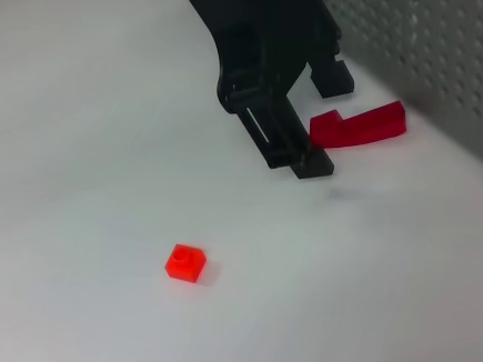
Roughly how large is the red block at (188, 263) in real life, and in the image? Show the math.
Real span ~ 1.9 cm
Edges: (167, 258), (203, 267)
Span in pixels = sqrt((203 - 167)**2 + (267 - 258)**2) = 37 px
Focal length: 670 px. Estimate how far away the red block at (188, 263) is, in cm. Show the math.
Distance = focal length * real span / span in pixels = 670 * 1.9 / 37 = 34.4 cm
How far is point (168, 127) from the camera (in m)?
0.426
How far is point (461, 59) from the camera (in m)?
0.298
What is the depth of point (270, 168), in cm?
35.5
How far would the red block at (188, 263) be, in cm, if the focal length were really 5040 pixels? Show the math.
Distance = focal length * real span / span in pixels = 5040 * 1.9 / 37 = 258.8 cm
